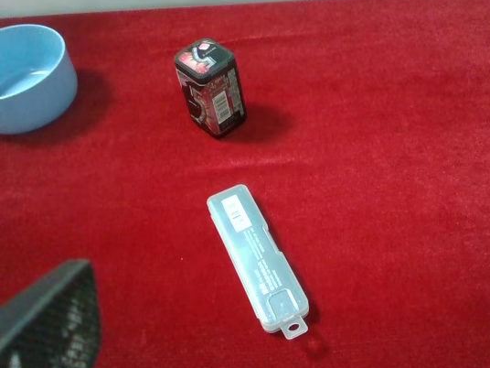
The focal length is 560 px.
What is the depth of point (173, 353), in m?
0.388
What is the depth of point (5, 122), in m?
0.513
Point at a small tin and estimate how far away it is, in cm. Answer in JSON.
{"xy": [206, 65], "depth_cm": 46.7}
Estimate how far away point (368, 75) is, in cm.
56.1
